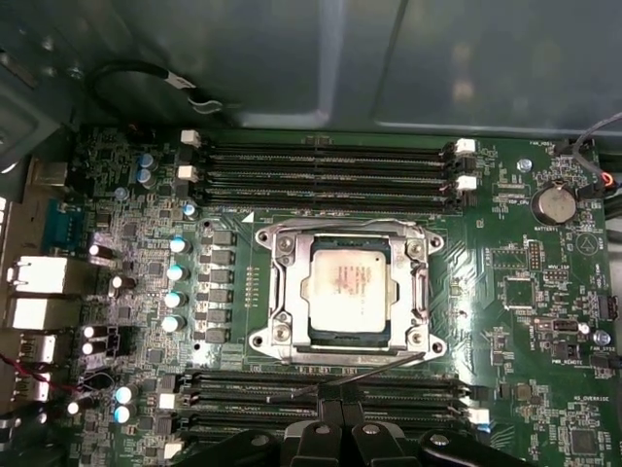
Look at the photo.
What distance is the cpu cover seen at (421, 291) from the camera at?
It's 0.201 m away.
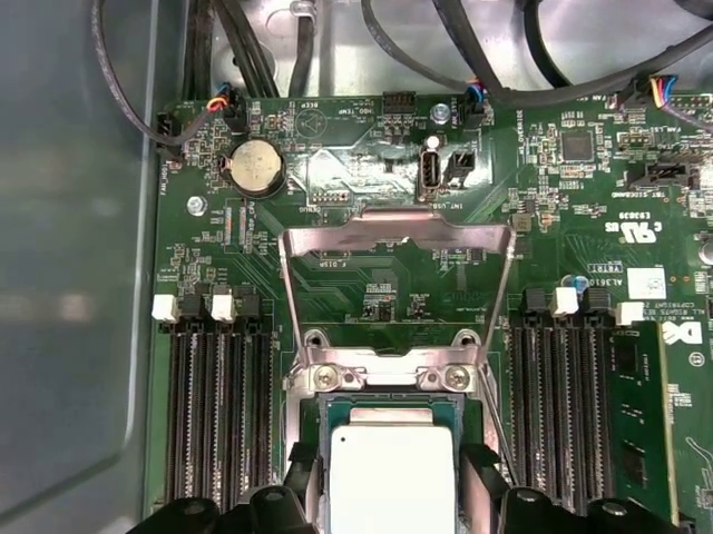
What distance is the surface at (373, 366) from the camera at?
It's 0.155 m away.
